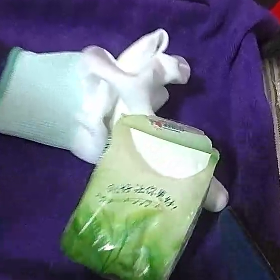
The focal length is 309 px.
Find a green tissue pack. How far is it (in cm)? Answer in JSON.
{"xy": [143, 204], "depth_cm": 13.4}
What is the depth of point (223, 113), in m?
0.195
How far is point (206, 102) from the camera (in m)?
0.201
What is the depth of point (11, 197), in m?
0.166
